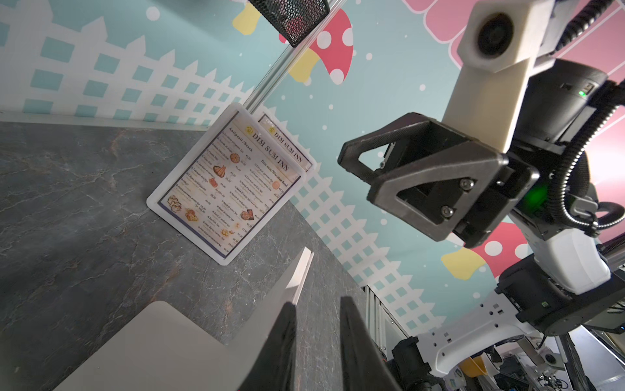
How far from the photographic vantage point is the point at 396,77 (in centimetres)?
65.4

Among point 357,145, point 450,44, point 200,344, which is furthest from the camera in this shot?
point 450,44

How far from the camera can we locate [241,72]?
62.7cm

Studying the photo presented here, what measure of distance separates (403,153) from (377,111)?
567 millimetres

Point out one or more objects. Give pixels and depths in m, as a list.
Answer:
- fence (101, 71): 0.367 m

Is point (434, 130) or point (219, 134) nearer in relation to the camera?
point (434, 130)

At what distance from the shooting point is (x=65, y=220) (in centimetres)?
27.1

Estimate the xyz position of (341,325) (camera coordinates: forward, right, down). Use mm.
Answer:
(82, 10, 47)

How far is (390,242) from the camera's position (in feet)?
2.47

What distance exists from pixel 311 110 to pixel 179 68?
386mm

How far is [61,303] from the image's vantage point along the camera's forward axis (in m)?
0.23

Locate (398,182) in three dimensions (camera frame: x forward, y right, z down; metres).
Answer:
(0.123, 0.047, -0.004)

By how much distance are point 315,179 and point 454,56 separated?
20.70 inches

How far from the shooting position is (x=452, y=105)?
0.523 feet

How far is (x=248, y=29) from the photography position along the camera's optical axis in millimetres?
529

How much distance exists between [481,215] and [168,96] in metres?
0.62

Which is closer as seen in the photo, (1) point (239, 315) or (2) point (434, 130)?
(2) point (434, 130)

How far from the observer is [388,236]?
75.1 centimetres
